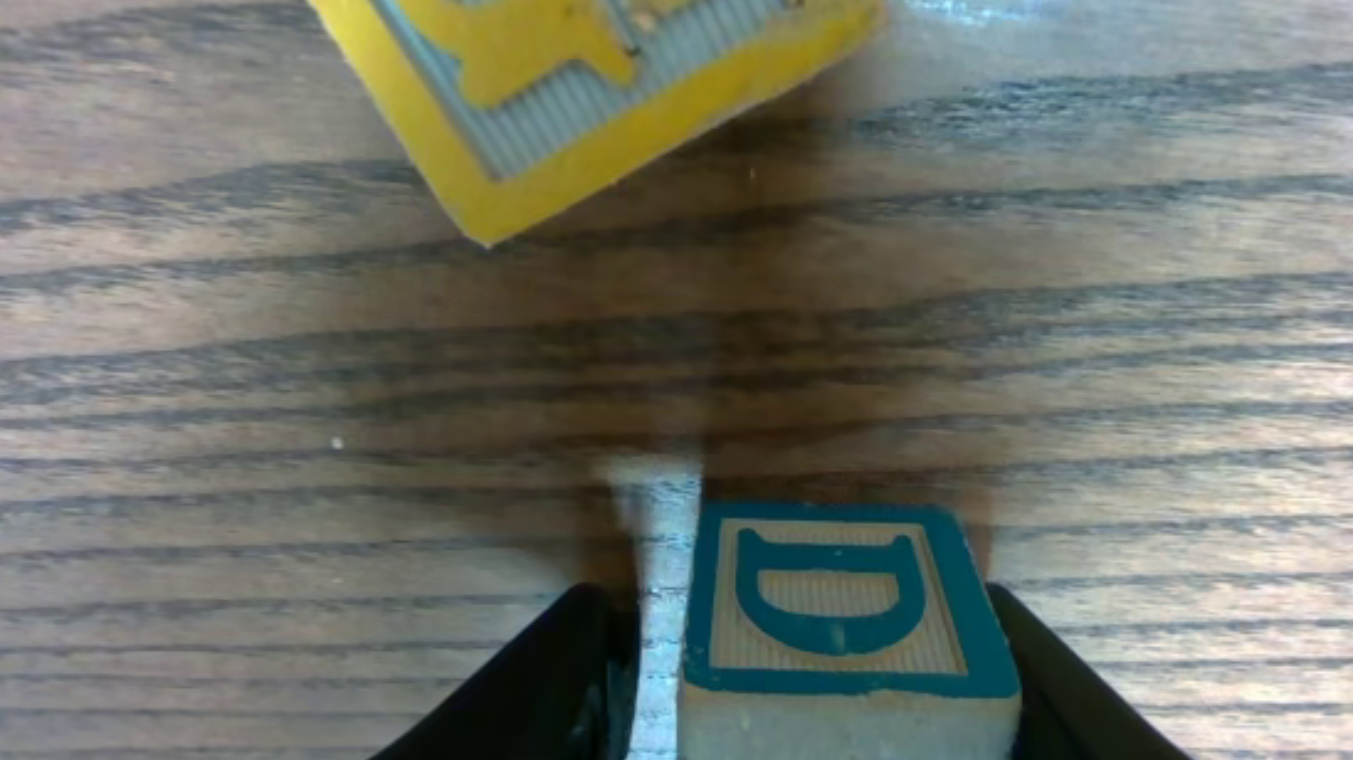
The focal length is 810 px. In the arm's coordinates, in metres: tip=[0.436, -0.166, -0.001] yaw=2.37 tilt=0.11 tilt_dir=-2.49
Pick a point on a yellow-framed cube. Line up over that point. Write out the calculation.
Yellow-framed cube: at (581, 25)
Spot straight below the gripper: (760, 607)
Offset right in the image ~ -0.011 m
Offset up in the image ~ 0.066 m
Image right, in the arm's axes = (cos(yaw), sin(yaw)) = (cos(2.37), sin(2.37)) = (-0.717, 0.697)
Image up, in the arm's axes = (-sin(yaw), cos(yaw)) = (-0.697, -0.717)
Move = offset right * image right + offset up * image up = -0.011 * (-0.717, 0.697) + 0.066 * (-0.697, -0.717) = (-0.038, -0.055) m
New position = tip + move = (0.436, -0.166) + (-0.038, -0.055) = (0.398, -0.221) m
Length of the move = sqrt((-0.038)**2 + (-0.055)**2) = 0.067 m
Lined up already (within 0.02 m)? 0.067 >= 0.02, so no
